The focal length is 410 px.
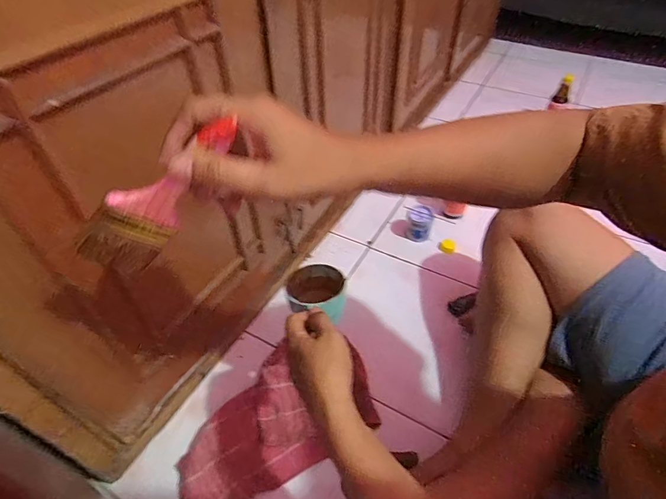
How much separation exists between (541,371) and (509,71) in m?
1.281

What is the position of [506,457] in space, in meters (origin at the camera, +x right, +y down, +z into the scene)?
(0.229, 0.276, 0.538)

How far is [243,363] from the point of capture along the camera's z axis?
703mm

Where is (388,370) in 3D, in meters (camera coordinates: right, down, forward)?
(0.097, 0.209, 0.702)

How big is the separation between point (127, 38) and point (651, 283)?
27.17 inches

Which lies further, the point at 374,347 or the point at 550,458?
the point at 374,347

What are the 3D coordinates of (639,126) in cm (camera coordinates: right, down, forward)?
(23.9, -9.6, 31.8)

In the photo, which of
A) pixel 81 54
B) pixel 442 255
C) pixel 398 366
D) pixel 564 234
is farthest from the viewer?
pixel 442 255

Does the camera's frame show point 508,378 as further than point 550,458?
Yes

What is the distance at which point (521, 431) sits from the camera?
21.93 inches

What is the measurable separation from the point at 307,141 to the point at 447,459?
1.538ft

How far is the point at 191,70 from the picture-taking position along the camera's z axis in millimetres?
448

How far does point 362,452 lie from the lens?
36.8cm

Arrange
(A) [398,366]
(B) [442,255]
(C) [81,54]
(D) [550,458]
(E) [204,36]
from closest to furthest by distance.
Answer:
(C) [81,54] < (E) [204,36] < (D) [550,458] < (A) [398,366] < (B) [442,255]

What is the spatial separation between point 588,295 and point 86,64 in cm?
67.1

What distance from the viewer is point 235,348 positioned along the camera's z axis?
2.377 ft

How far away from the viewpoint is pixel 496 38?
1.713 meters

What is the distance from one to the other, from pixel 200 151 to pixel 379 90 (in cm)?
97.9

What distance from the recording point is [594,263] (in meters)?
0.580

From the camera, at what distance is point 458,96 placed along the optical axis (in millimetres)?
1410

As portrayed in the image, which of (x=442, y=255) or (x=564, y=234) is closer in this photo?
(x=564, y=234)

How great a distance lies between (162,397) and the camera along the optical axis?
627 millimetres

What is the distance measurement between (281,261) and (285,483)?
1.234ft
